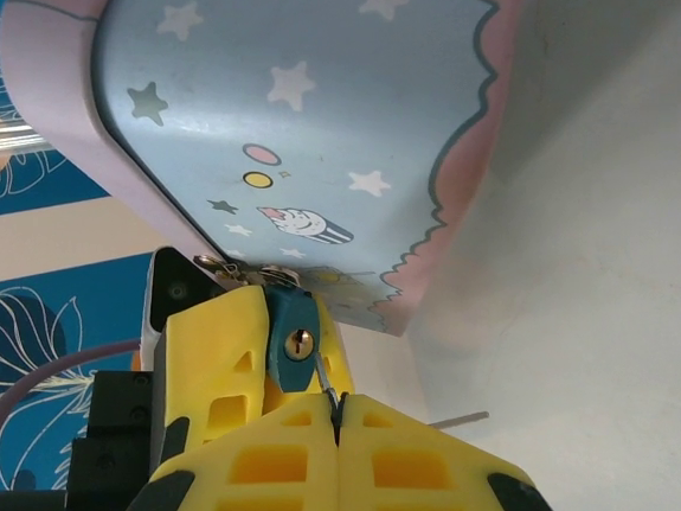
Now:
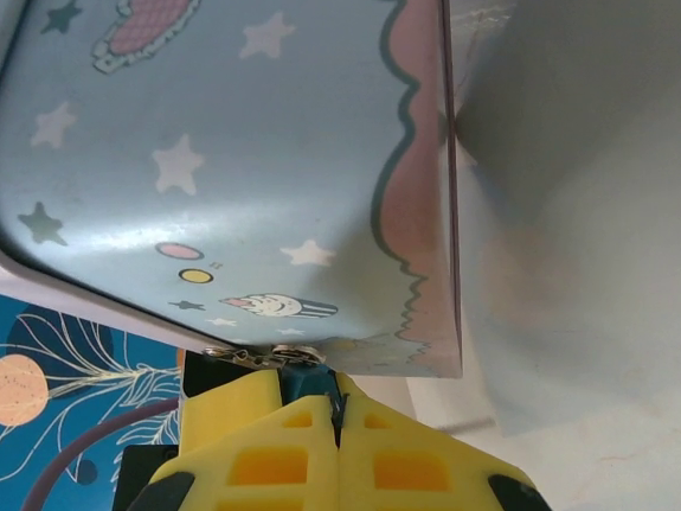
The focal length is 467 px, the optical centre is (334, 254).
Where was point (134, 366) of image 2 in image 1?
[86, 373]
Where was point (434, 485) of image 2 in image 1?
on the gripper
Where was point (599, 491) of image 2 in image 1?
[500, 364]
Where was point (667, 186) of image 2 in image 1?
[520, 108]
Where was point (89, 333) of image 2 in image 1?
[42, 337]
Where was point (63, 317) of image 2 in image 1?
[16, 320]
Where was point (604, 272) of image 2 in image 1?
[494, 182]
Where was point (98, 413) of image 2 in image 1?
[44, 420]
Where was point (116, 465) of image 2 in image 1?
[57, 475]
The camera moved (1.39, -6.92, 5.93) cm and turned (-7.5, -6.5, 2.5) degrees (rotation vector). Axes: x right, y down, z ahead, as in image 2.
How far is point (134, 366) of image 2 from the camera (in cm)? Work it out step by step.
Same point in image 1: (86, 373)
Lens distortion: small
With the camera's turn undone = (86, 373) rotated by (7.5, 6.5, -2.5) degrees = (159, 314)
Disparity in y = 314 - 366 = -52 px
Pixels from centre = 314 - 254 = 60 px
Depth = (focal length * move down - pixels from centre * move ahead) / disparity = (467 * (-6.92) - 60 * 5.93) / (-52) = (-3231.64 - 355.8) / (-52) = -3587.44 / (-52) = 69.0 cm
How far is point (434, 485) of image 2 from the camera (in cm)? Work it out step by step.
Same point in image 1: it moves with the camera, so can't triangulate
Depth ≈ 6.9 cm
